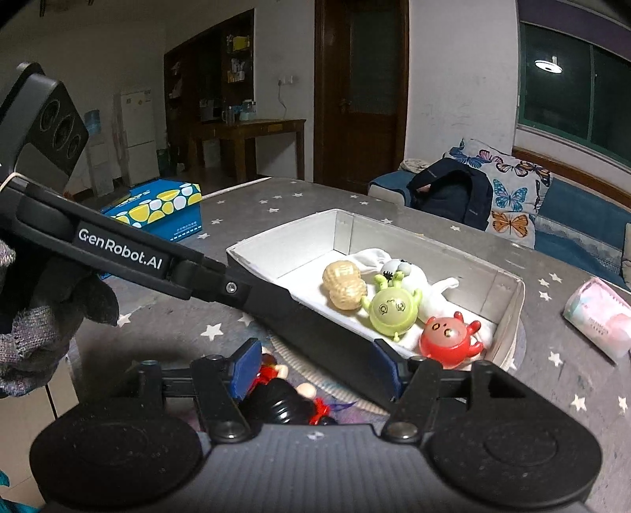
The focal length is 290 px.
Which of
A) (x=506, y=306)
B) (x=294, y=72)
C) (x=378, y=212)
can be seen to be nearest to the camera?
(x=506, y=306)

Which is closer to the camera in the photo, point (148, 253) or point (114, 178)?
point (148, 253)

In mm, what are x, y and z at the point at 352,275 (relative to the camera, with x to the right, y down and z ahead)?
(43, 3, 334)

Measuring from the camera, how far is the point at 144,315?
32.3 cm

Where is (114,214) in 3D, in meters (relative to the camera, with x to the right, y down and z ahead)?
(-0.327, -0.096, 0.390)

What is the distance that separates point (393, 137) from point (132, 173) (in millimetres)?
3596

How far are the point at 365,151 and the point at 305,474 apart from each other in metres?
2.651

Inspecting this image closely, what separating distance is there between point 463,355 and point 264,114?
3.038 metres

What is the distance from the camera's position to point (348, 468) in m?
0.045

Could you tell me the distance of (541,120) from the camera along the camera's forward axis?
1619mm

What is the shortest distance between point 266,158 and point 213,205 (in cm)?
250.9

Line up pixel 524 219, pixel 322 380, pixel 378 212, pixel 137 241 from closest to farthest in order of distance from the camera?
pixel 137 241
pixel 322 380
pixel 378 212
pixel 524 219

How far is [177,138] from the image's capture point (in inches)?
147.59

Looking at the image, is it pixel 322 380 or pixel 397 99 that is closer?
pixel 322 380

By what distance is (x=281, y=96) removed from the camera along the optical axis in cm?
245.9

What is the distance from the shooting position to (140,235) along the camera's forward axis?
9.2cm

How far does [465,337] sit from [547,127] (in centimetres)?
257.0

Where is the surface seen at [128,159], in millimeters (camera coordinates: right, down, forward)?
(-2694, -1645, 3375)

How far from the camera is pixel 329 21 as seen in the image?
6.041 feet

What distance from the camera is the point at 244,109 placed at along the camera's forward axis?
2525 mm

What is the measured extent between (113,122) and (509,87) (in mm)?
4766

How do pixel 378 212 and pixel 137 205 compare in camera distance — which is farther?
pixel 378 212

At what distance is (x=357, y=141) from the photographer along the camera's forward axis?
95.54 inches
